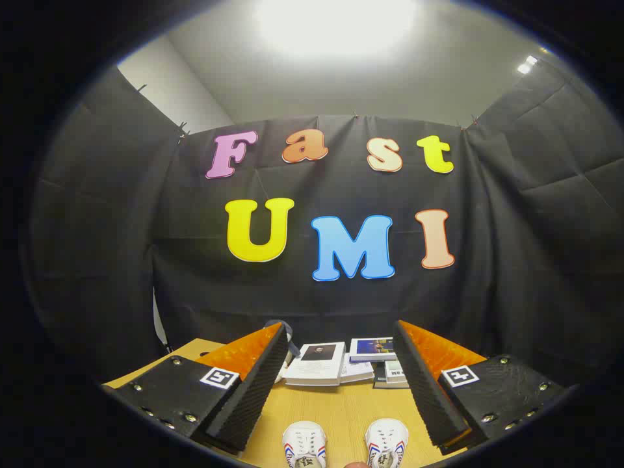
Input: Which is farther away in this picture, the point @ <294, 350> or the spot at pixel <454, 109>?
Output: the spot at pixel <454, 109>
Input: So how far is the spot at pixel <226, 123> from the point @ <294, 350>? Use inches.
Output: 113.8 inches
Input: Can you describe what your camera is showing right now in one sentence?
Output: My open gripper is over a light wooden table with a pair of white shoes and several books or boxes on it, in front of a black curtain with colourful letters spelling "Fast UMI".
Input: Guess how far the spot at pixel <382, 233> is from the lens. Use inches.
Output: 35.0 inches
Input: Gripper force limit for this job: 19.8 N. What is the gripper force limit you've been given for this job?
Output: My gripper force limit for this job is 19.8 N.
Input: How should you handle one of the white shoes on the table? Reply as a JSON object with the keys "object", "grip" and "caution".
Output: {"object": "white shoe", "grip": "close the two fingers gently on opposite sides of the shoe", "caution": "avoid squeezing hard enough to crush it or knocking the other shoe"}
